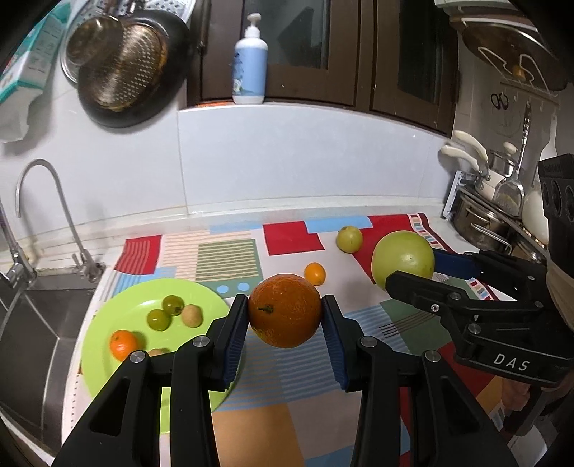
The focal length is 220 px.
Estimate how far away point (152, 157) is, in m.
0.328
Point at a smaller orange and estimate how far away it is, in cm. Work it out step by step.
Pixel: (315, 274)
Edges: (307, 265), (323, 282)
Size in the image = sqrt((323 - 307)^2 + (282 - 265)^2) = 23 px
Physical size: about 3.6 cm
Depth = focal length * physical size / size in the image = 220 * 3.6 / 23 = 34.4 cm
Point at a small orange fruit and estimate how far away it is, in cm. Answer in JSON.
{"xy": [124, 342], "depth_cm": 18.1}
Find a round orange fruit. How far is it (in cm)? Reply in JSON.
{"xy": [283, 308], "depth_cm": 10.2}
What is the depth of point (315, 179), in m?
0.439
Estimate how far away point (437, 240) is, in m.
0.455
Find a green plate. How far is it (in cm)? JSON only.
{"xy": [126, 310], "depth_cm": 24.3}
